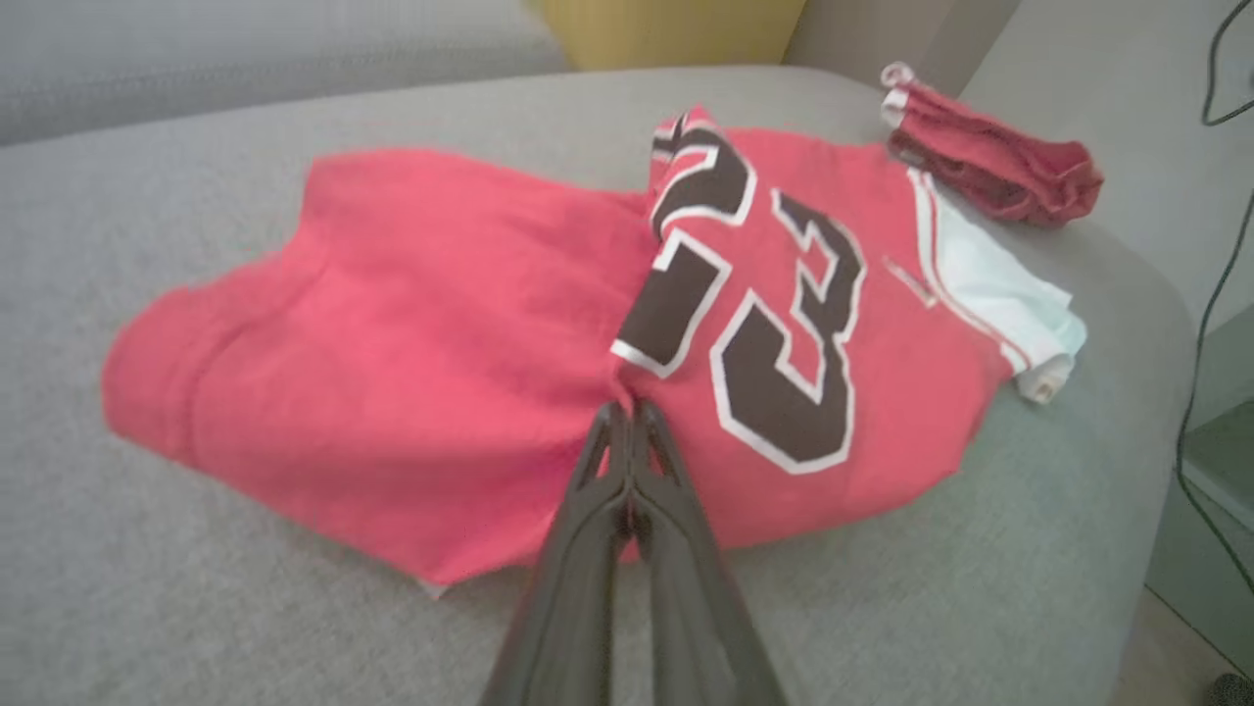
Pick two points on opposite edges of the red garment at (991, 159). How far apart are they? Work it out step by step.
True span ≈ 16.1 cm
Endpoints: (883, 112), (1094, 205)
Span in pixels = √((1094 − 883)² + (205 − 112)²) = 231 px
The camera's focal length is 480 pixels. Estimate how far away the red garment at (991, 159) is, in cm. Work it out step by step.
Distance = focal length × true span ÷ span in pixels = 480 × 16.1 ÷ 231 = 33.5 cm
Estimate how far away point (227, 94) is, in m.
0.367
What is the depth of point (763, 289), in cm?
11.9
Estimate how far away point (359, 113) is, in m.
0.274
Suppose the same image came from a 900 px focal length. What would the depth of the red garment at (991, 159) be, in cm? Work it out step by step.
Distance = focal length × true span ÷ span in pixels = 900 × 16.1 ÷ 231 = 62.7 cm
